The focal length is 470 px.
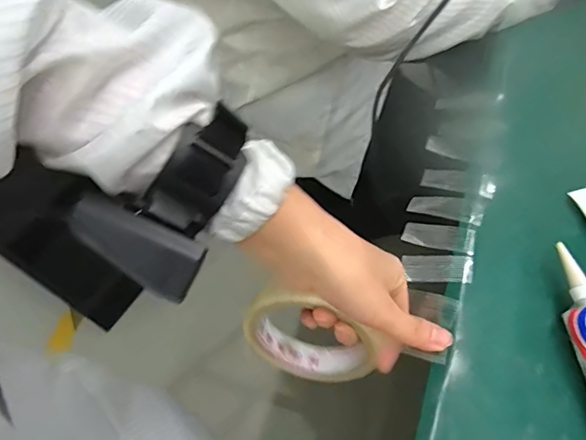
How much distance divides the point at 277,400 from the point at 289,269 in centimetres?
84.3

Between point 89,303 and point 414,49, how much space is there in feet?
2.88

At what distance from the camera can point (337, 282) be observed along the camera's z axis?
0.879 ft

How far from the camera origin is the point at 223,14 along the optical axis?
0.62 meters

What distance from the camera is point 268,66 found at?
2.200 ft

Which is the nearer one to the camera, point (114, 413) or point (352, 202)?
point (114, 413)

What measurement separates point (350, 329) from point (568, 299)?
5.53 inches

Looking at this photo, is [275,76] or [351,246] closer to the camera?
[351,246]

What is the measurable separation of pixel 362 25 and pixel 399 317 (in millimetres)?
274

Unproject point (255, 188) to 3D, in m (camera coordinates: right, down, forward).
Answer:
(-0.019, -0.016, 0.244)

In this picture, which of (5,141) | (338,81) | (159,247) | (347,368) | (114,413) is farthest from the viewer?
(338,81)

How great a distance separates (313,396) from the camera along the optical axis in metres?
1.01

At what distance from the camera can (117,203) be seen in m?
0.25

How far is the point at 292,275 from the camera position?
0.28 meters

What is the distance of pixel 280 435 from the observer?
996 millimetres

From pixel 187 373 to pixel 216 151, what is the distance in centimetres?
86.1

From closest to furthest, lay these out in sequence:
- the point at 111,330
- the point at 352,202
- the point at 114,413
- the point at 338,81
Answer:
the point at 114,413, the point at 338,81, the point at 352,202, the point at 111,330

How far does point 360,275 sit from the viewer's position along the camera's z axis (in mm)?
268

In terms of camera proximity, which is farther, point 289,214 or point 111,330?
point 111,330

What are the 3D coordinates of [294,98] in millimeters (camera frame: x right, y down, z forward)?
(1, -178, 695)

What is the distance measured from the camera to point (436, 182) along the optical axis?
0.37 m

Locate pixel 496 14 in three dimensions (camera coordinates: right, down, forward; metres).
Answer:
(0.184, -0.186, 0.428)

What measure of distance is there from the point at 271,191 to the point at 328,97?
0.47 m
